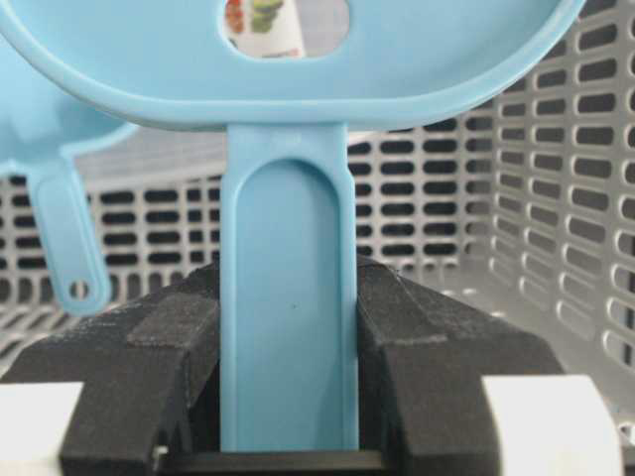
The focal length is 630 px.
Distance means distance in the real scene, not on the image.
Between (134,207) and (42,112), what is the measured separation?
0.104 meters

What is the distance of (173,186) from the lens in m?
0.421

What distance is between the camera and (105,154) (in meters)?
0.361

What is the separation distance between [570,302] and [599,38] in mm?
136

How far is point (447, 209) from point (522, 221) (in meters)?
0.064

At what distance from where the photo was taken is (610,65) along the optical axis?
31.2 cm

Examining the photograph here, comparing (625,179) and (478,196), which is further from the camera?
(478,196)

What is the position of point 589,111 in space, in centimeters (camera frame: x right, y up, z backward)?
(14.7, 6.4, -32.6)

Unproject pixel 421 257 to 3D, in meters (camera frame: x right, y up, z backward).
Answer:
(0.079, -0.016, -0.436)

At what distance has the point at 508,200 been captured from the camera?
15.70 inches

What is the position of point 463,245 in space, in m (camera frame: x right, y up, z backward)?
(0.108, -0.008, -0.433)

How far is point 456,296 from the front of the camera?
41.9cm

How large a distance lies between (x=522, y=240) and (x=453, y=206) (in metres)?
0.066

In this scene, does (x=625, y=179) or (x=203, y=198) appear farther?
(x=203, y=198)

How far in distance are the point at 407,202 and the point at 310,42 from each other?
0.140 m

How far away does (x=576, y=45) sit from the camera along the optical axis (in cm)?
31.9

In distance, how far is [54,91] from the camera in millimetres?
333

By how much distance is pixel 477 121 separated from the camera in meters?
0.423

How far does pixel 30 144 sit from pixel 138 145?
58 mm

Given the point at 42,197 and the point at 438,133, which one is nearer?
the point at 42,197

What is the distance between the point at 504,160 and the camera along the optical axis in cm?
40.2
